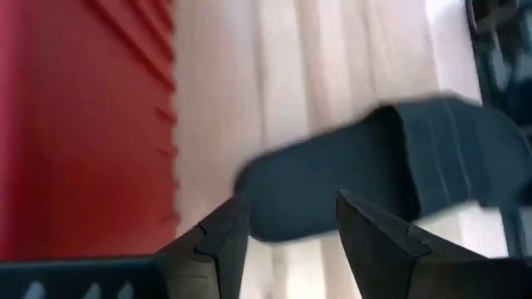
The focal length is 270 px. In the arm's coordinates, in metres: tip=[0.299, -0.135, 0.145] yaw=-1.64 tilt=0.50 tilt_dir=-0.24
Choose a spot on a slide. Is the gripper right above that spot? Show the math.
Slide: pixel (291, 203)
Spot straight below the gripper: (267, 194)
Gap right in the picture ≈ 0.021 m
Gap up in the picture ≈ -0.008 m
Picture right, in the arm's axes = (cos(yaw), sin(yaw)) = (cos(-1.64), sin(-1.64)) = (-0.069, -0.998)
Picture up, in the arm's axes = (-sin(yaw), cos(yaw)) = (0.998, -0.069)
Move = gap right * picture right + gap up * picture up = 0.021 * (-0.069, -0.998) + (-0.008) * (0.998, -0.069) = (-0.009, -0.020) m
New position = tip + move = (0.299, -0.135) + (-0.009, -0.020) = (0.290, -0.155) m
Distance to move = sqrt((-0.009)^2 + (-0.020)^2) = 0.022 m
Lined up (within 0.02 m)? 0.022 >= 0.02, so no
